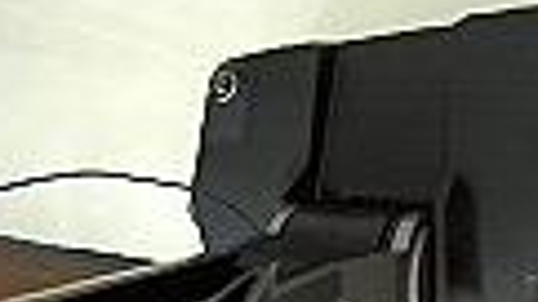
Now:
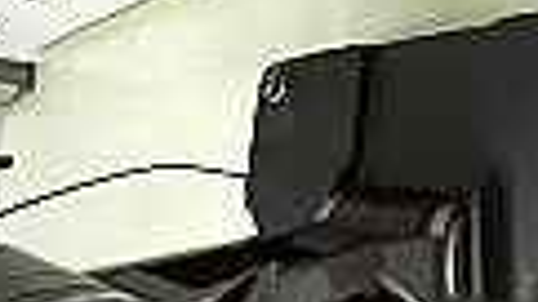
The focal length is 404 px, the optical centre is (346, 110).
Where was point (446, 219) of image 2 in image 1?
[410, 232]
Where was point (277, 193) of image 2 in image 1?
[227, 202]
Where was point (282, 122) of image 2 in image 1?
[233, 124]
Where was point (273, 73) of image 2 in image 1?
[224, 70]
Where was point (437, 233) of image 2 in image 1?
[401, 247]
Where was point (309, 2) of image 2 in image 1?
out of view
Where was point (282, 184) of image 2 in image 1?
[232, 192]
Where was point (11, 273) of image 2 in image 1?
out of view
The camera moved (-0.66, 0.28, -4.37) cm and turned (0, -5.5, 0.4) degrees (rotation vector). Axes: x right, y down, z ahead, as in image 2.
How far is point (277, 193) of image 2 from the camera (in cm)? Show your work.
In image 1: (227, 202)
Lens distortion: small
With the camera's turn undone = (227, 202) rotated by (0, 5.5, -0.4) degrees = (269, 201)
Parallax in x = 269 - 277 = -8 px, too small to triangulate
Depth ~ 66.1 cm
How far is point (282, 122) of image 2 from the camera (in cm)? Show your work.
In image 1: (233, 124)
Lens distortion: small
With the camera's turn undone = (233, 124) rotated by (0, 5.5, -0.4) degrees = (274, 124)
Parallax in x = 274 - 282 = -8 px, too small to triangulate
Depth ~ 70.3 cm
